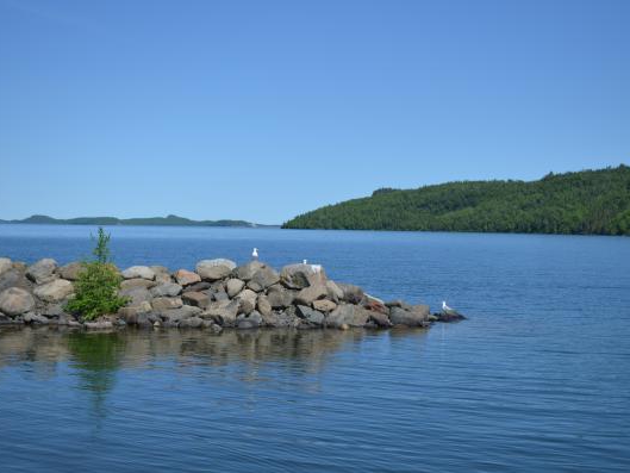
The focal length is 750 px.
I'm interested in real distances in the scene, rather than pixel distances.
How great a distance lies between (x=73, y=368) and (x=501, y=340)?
20.0 m

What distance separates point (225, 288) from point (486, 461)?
88.0 ft

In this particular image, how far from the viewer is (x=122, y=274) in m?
43.2

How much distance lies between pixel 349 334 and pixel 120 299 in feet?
40.2

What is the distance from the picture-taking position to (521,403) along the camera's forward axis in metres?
22.5

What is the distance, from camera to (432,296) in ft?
195

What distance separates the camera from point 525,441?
18352 mm

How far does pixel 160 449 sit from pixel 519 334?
83.1 feet

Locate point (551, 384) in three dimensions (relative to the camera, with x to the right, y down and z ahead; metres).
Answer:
(8.15, 5.08, 25.53)

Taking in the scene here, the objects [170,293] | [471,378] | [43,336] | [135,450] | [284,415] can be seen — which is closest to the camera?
[135,450]

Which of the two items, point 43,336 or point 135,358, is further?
point 43,336

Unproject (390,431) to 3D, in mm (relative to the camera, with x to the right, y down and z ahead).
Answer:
(1908, 4967, 18950)

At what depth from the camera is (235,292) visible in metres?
41.4

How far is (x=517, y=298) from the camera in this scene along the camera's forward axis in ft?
190

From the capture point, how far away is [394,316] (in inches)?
1649

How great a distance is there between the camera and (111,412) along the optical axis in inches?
800

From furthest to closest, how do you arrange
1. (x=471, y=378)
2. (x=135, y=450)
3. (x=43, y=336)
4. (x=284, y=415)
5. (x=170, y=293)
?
(x=170, y=293)
(x=43, y=336)
(x=471, y=378)
(x=284, y=415)
(x=135, y=450)

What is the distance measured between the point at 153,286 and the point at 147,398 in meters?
21.1

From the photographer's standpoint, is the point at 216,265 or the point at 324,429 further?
the point at 216,265

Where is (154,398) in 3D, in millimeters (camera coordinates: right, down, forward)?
(-4731, 4770, 22083)

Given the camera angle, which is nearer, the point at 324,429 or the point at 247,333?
the point at 324,429

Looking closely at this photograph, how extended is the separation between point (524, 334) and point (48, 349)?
23.0 metres

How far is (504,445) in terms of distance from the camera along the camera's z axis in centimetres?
1799
